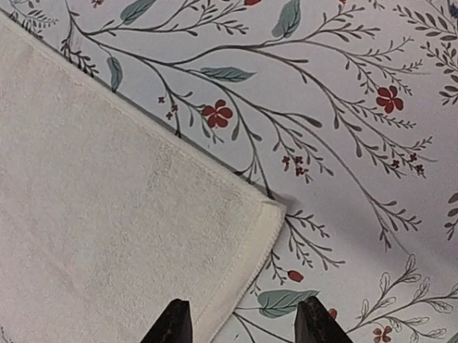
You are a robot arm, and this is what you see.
From the wrist camera, does the cream towel at pixel [84, 219] show up left or right of the gripper?
Left.

Along the gripper's pointing direction, would the cream towel at pixel [84, 219] lie beyond a 10 cm advance?
No.

